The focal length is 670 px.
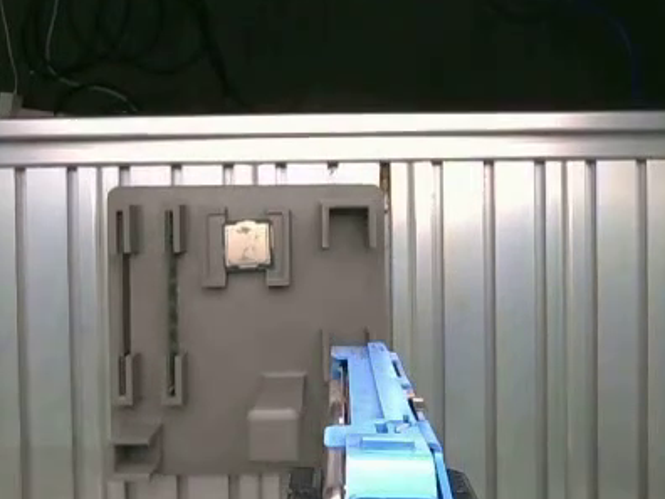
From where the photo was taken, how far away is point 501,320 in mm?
516

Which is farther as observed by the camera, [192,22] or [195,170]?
[192,22]

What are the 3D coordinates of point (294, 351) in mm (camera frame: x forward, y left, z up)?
(506, 29, -78)

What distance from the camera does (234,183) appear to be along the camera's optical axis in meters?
0.506

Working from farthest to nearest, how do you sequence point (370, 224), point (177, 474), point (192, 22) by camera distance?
point (192, 22) > point (177, 474) > point (370, 224)

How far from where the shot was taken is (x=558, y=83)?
1351 mm

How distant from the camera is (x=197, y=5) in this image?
1.337 meters

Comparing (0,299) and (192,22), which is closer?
(0,299)

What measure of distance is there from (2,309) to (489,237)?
0.379 m

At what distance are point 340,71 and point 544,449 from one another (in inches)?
38.75

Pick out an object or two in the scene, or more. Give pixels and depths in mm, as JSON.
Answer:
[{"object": "grey fixture tray", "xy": [202, 335], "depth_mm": 505}, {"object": "disk", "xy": [387, 493], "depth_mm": 123}, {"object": "small chip", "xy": [246, 246], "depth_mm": 492}]

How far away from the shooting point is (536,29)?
4.416 ft

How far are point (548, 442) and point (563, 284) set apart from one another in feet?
0.407

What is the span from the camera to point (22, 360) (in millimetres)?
511

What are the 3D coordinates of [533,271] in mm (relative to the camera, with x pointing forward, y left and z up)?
(515, -156, -17)

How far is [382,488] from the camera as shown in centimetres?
12.4

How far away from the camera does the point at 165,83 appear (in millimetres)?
1341

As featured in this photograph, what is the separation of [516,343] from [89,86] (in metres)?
1.117
